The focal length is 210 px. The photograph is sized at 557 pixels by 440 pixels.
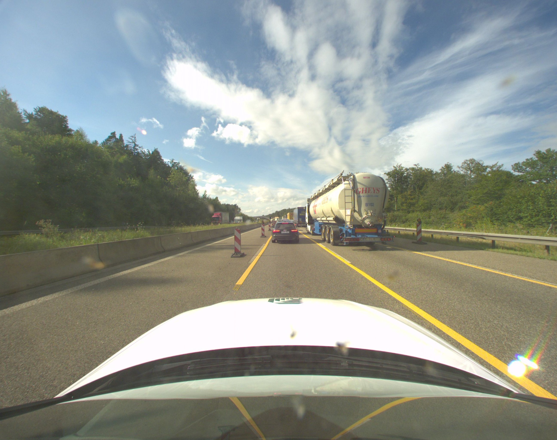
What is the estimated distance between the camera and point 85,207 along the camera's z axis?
2851cm

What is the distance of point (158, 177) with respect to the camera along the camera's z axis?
53361 millimetres

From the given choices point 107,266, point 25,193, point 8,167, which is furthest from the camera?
point 25,193

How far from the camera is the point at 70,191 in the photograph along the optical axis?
26.2m

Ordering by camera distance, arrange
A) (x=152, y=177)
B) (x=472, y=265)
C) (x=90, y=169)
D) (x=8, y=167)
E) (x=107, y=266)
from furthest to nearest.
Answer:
(x=152, y=177) > (x=90, y=169) > (x=8, y=167) > (x=107, y=266) > (x=472, y=265)

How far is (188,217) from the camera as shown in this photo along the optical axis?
6090 cm

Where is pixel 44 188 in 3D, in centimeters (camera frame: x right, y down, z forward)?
(-2770, -347, 2430)

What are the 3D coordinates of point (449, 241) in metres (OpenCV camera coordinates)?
(9.53, 1.28, 11.91)

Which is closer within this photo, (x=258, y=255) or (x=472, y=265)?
(x=472, y=265)

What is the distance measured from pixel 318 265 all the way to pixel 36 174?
36607 millimetres

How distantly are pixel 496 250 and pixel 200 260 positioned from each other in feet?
41.4

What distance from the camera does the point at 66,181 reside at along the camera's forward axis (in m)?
25.6

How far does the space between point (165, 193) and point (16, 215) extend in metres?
30.6

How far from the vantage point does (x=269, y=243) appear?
13.9 m

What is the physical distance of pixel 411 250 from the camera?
9596mm

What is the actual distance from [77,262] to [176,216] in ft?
171

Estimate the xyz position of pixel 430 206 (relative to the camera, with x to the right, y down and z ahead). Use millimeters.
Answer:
(51044, -4307, 72039)

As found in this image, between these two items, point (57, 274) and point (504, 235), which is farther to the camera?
point (504, 235)

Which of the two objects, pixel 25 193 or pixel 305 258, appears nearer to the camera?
pixel 305 258

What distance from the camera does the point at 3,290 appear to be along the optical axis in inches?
177

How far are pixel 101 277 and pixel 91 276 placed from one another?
0.46 meters

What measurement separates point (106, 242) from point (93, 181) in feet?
97.9

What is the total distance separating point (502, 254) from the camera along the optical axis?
827 cm
